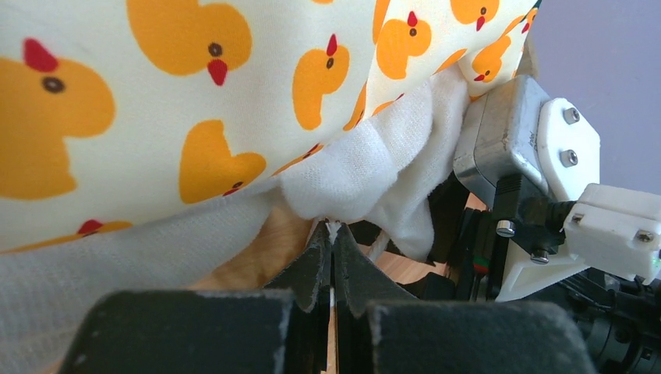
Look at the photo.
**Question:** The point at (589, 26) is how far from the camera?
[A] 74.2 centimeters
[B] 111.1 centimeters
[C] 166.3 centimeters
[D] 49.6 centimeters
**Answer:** D

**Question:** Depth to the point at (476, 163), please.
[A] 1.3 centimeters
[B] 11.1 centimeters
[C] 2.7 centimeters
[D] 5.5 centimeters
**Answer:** B

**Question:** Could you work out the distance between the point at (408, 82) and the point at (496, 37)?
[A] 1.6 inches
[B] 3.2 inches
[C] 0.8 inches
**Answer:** A

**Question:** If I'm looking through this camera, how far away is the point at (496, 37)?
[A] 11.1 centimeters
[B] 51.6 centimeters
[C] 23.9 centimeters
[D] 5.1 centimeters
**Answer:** A

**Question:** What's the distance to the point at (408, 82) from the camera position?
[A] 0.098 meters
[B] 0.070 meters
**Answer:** A

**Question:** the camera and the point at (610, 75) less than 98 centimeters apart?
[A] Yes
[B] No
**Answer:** A

